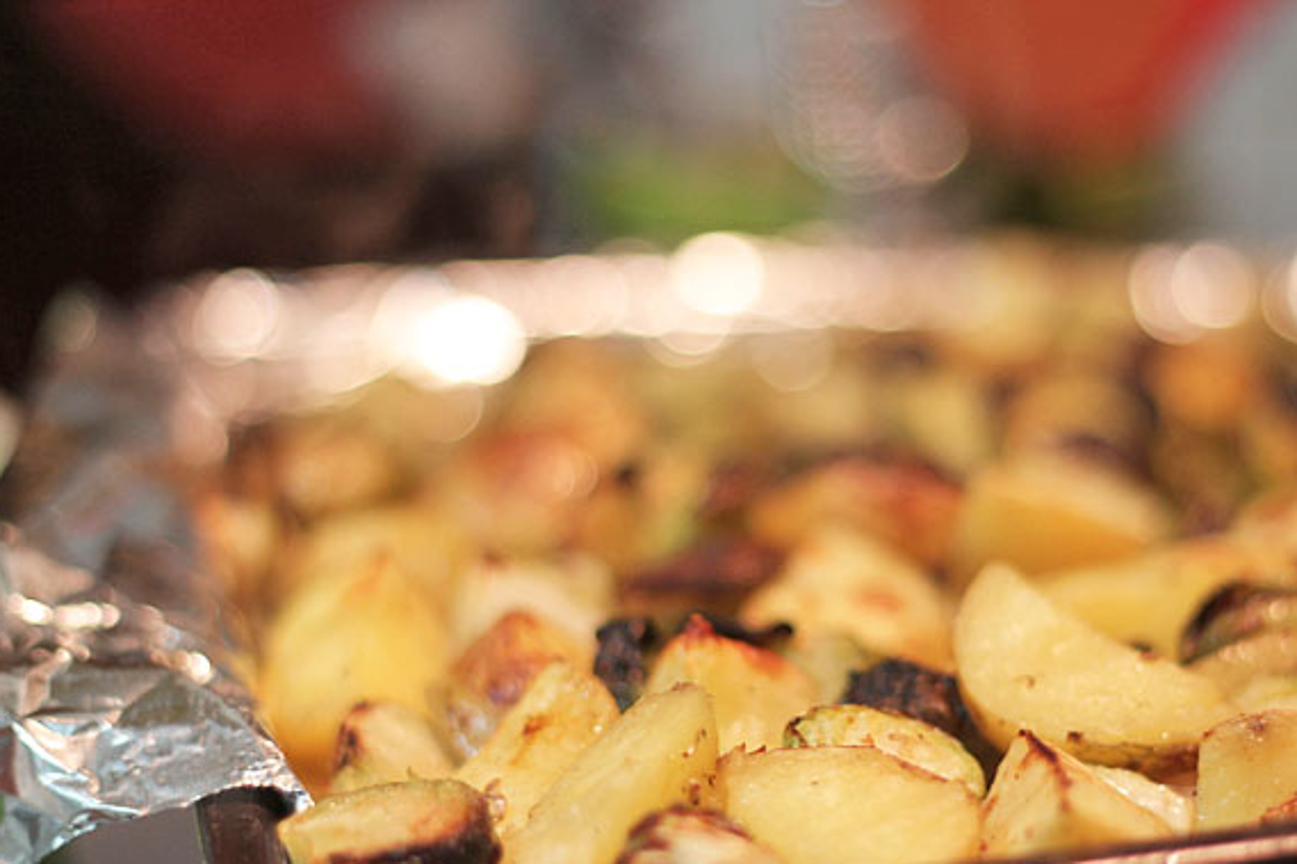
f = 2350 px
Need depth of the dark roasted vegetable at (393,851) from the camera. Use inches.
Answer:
Roughly 13.2 in.
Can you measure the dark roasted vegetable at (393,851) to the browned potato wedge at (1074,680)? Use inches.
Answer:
~4.6 in
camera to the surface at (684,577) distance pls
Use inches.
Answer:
Roughly 17.8 in from the viewpoint.
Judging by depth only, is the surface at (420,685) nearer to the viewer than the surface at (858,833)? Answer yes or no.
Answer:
No.
